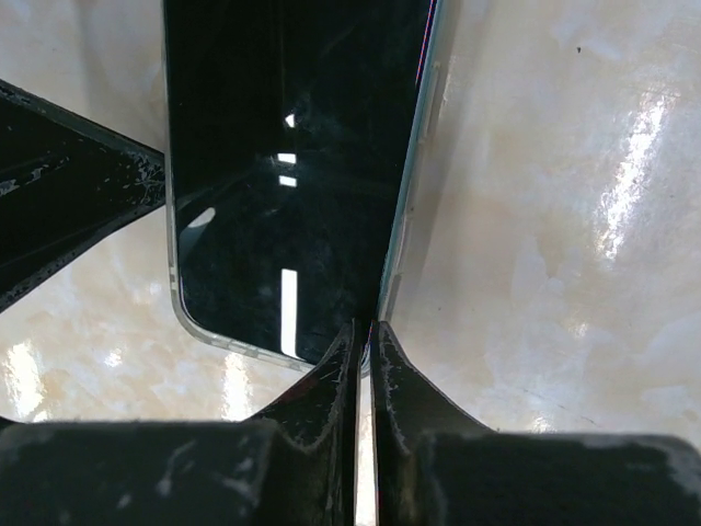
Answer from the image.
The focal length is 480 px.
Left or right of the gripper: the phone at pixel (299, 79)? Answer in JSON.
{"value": "left"}

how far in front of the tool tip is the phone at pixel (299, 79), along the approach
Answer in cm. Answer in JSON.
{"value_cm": 4.3}

